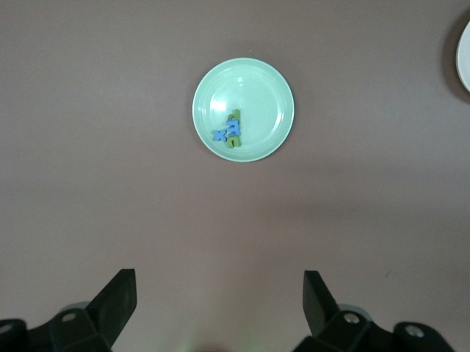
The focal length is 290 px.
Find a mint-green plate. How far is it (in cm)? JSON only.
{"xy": [245, 84], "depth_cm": 56.8}
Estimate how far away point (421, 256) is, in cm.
63.3
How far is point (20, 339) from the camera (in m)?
0.097
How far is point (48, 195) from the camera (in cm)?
62.5
